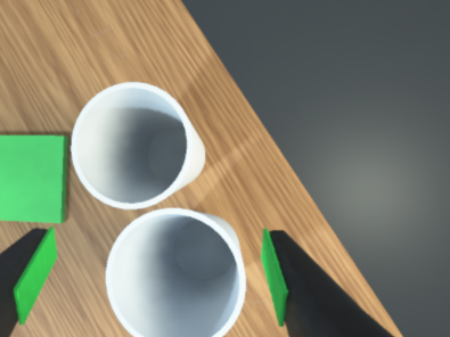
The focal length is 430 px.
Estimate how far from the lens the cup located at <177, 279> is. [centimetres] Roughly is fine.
32 centimetres

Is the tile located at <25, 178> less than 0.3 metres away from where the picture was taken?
Nope

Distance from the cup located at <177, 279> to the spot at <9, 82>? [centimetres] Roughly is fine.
22 centimetres

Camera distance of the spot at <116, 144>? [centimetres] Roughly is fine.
29 centimetres

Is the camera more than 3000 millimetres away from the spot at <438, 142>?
Nope

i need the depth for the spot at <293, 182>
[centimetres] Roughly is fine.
34 centimetres

